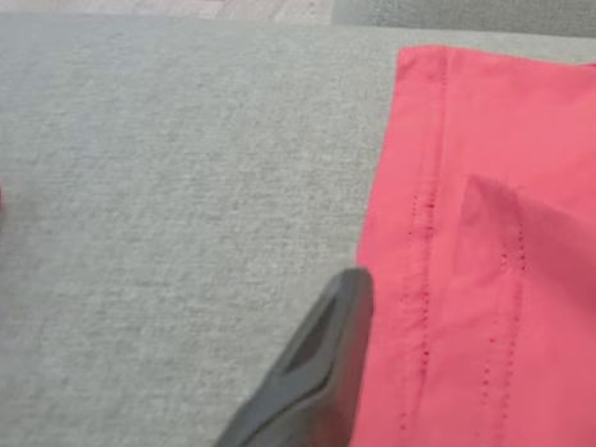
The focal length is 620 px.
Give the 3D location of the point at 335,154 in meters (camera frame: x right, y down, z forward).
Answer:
(0.012, -0.021, 0.194)

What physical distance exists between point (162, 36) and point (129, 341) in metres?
0.171

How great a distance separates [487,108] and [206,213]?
0.091m

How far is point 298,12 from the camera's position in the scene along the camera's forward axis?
108.5 centimetres

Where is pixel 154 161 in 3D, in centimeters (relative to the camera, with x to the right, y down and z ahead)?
(-4.0, -1.8, 20.3)

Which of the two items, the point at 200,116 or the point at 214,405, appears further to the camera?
the point at 200,116

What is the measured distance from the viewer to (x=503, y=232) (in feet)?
0.468

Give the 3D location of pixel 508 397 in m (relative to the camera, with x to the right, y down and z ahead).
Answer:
(0.040, 0.035, 0.117)

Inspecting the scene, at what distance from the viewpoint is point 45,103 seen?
238mm

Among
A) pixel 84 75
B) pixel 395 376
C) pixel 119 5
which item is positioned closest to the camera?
pixel 395 376

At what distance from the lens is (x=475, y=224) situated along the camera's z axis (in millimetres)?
148

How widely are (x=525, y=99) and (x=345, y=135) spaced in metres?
0.061

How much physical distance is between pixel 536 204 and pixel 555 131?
0.196 ft

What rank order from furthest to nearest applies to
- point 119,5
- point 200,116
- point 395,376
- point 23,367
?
point 119,5, point 200,116, point 23,367, point 395,376

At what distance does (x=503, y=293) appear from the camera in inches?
5.26

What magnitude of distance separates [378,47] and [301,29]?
0.042 meters

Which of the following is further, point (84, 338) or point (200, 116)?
point (200, 116)

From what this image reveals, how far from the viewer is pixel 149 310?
15.7 centimetres

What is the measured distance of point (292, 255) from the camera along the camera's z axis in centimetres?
16.3

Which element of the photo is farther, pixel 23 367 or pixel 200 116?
pixel 200 116

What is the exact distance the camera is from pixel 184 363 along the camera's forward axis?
0.144 metres

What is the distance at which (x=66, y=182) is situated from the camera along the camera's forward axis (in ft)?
0.655

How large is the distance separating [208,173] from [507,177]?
0.086 m
